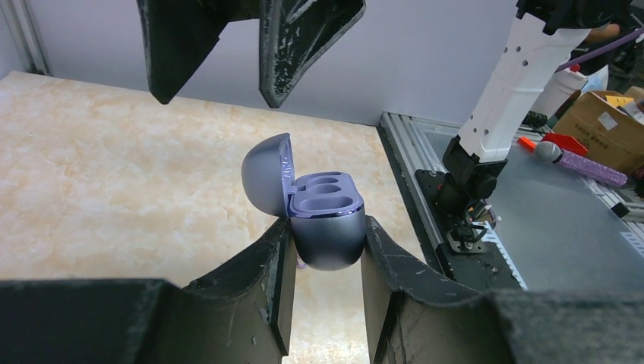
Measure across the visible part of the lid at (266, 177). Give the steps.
Actual size ~ 2.0 cm
Edges: (242, 180), (294, 174)
Size in pixels = sqrt((294 - 242)**2 + (180 - 174)**2) = 52 px
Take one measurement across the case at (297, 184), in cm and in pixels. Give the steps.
Actual size ~ 5.9 cm
Edges: (260, 143), (360, 255)
Size in pixels = sqrt((360 - 260)**2 + (255 - 143)**2) = 150 px
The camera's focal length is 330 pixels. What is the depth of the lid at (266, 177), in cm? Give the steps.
Depth = focal length * actual size / size in pixels = 330 * 2.0 / 52 = 12.7 cm
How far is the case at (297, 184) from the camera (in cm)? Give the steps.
Depth = focal length * actual size / size in pixels = 330 * 5.9 / 150 = 13.0 cm
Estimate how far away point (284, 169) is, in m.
0.124
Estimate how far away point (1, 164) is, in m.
0.442
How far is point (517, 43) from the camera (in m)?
0.389
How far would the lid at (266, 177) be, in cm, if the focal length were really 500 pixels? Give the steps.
Depth = focal length * actual size / size in pixels = 500 * 2.0 / 52 = 19.2 cm
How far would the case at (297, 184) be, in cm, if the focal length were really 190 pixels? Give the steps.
Depth = focal length * actual size / size in pixels = 190 * 5.9 / 150 = 7.5 cm
